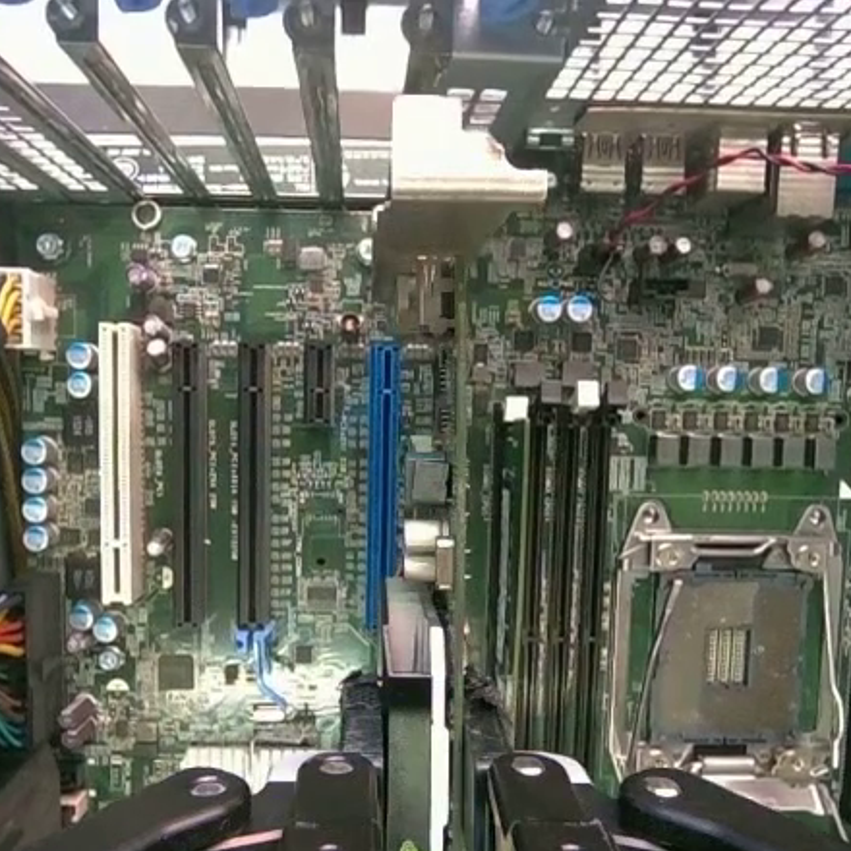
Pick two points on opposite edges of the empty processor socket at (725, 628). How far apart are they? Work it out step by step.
True span ≈ 7.4 cm
Edge pixels: (723, 749), (727, 531)
Span in the image = √((727 - 723)² + (749 - 531)²) = 218 px
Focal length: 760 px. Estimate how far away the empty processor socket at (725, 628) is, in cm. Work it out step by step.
Depth = focal length · true span / span in the image = 760 · 7.4 / 218 = 25.8 cm
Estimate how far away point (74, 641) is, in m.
0.235
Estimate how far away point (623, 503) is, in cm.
24.7
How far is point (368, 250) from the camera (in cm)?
23.7
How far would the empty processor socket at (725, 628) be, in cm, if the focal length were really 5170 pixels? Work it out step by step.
Depth = focal length · true span / span in the image = 5170 · 7.4 / 218 = 175.5 cm
